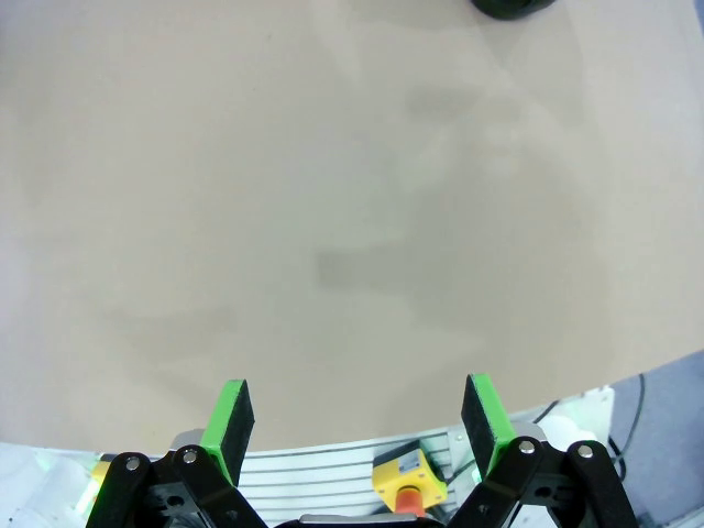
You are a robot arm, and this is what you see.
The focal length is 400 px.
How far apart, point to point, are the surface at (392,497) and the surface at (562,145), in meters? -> 0.443m
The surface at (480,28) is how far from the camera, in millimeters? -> 231mm.
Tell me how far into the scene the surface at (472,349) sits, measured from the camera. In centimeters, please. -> It's roughly 30.4cm from the lens.
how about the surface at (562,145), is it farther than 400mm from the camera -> no
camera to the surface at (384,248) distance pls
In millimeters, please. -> The surface at (384,248) sits about 283mm away.
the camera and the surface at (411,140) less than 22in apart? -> yes
